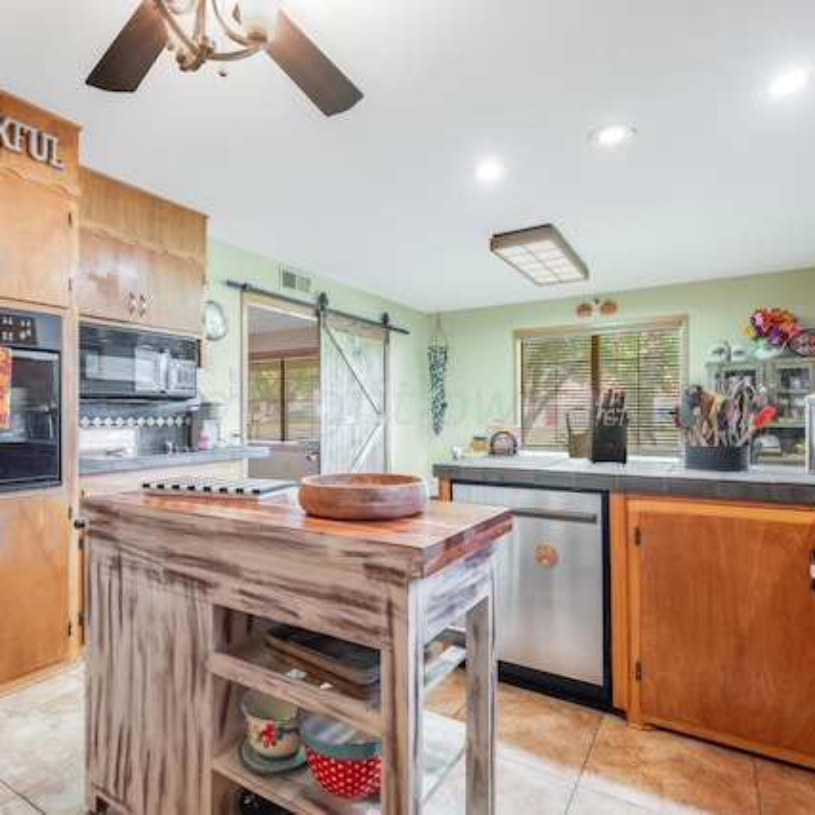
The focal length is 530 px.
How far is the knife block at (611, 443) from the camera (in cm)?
229.5
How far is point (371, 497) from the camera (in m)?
1.129
